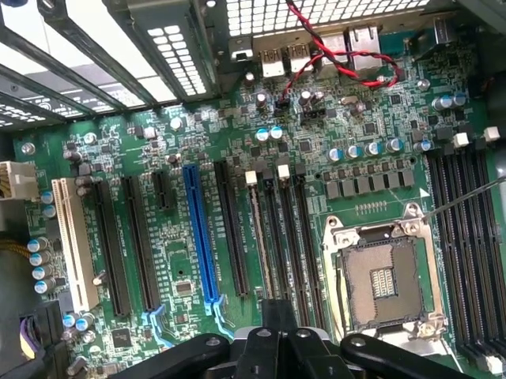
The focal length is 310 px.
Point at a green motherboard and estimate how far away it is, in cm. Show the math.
Location: (150, 148)
Opposite edges: (239, 83), (302, 322)
Apparent span = √((302 - 239)² + (322 - 83)²) = 247 px
Physical span ≈ 16.8 cm
Distance = focal length × physical span / apparent span = 310 × 16.8 / 247 = 21.1 cm
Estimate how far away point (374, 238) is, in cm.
21.3
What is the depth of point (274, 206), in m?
0.208
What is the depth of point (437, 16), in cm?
18.4
